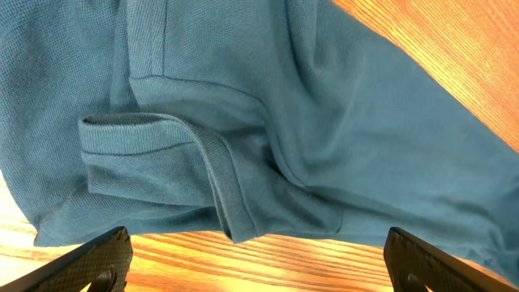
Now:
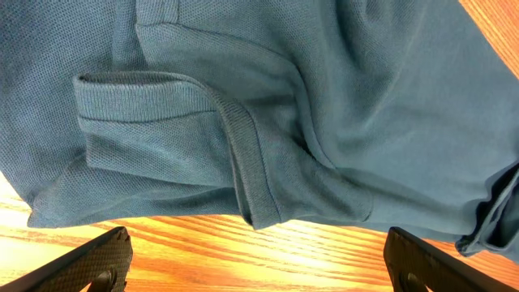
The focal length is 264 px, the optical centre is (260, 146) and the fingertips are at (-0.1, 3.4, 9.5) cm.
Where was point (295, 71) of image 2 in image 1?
[262, 107]
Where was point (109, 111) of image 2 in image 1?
[108, 146]
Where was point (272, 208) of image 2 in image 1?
[248, 223]
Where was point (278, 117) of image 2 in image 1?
[251, 144]
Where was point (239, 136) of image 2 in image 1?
[216, 163]
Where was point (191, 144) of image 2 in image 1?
[176, 171]
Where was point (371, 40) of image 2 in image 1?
[321, 81]
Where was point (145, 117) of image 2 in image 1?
[137, 150]
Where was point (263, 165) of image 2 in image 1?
[238, 187]
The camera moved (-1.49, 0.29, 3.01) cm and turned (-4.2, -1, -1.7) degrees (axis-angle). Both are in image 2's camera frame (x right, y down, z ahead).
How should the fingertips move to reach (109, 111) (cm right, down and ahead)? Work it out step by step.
Match in image 1: (108, 146)
Lens distortion: small, but the parallax is too slight for a reliable depth
Estimated depth ≈ 13.8 cm
Right of the camera = (x - centre x) · depth / focal length = (109 - 260) · 13.8 / 264 = -7.9 cm
Down from the camera = (y - centre y) · depth / focal length = (111 - 146) · 13.8 / 264 = -1.8 cm
Offset = (right, down, depth) - fingertips = (-7.9, -1.8, 13.8) - (-0.1, 3.4, 9.5) = (-7.8, -5.2, 4.3) cm
Between the fingers? no
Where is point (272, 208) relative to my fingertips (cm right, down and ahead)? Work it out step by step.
Match in image 1: (248, 223)
Lens distortion: small
Corrected for the turn = (248, 223) rotated by (4.2, 1, 1.7) degrees = (251, 202)
Disparity in x = 251 - 272 = -21 px
Pixels from centre = 251 - 260 = -9 px
Depth = (focal length · move right - pixels from centre · move ahead) / disparity = (264 · (-1.49) - (-9) · 3.01) / (-21) = (-393.36 - (-27.09)) / (-21) = -366.27 / (-21) = 17.4 cm
Right of the camera = (x - centre x) · depth / focal length = (272 - 260) · 17.4 / 264 = 0.8 cm
Down from the camera = (y - centre y) · depth / focal length = (208 - 146) · 17.4 / 264 = 4.1 cm
Offset = (right, down, depth) - fingertips = (0.8, 4.1, 17.4) - (-0.1, 3.4, 9.5) = (0.9, 0.7, 7.9) cm
Between the fingers? no
